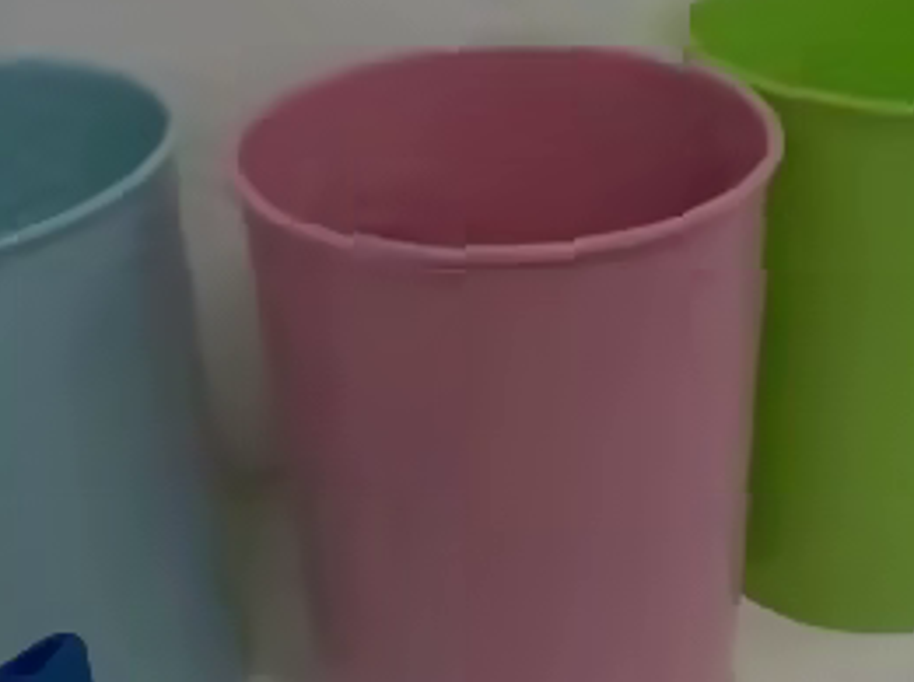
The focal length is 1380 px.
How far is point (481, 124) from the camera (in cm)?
48.8
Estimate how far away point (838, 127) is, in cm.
43.8
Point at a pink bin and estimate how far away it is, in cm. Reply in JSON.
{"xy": [513, 375], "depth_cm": 36.1}
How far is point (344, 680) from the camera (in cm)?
45.0
